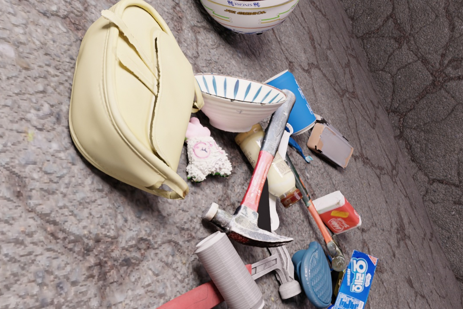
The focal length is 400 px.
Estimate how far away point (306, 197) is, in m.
0.84
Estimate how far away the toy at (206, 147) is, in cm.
61.3
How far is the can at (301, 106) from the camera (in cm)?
95.8
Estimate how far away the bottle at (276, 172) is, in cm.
72.9
